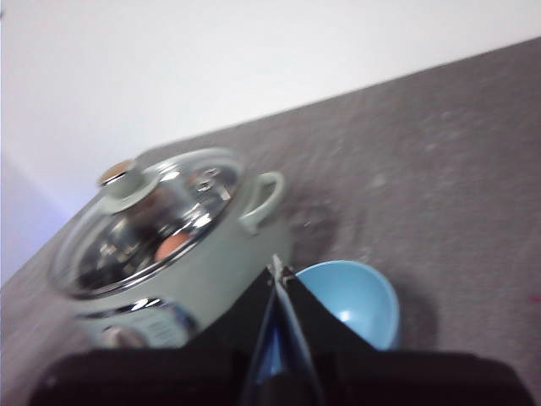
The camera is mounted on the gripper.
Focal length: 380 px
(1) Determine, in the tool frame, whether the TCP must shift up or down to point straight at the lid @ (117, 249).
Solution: down
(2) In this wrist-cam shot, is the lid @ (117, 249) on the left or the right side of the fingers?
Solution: left
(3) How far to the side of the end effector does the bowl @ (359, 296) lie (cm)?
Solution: right: 7.4
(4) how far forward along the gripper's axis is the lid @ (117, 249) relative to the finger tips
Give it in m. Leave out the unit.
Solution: 0.306
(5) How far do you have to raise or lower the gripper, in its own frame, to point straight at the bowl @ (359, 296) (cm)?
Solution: down: 12.9
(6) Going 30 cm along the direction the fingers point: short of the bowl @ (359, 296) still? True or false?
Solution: false
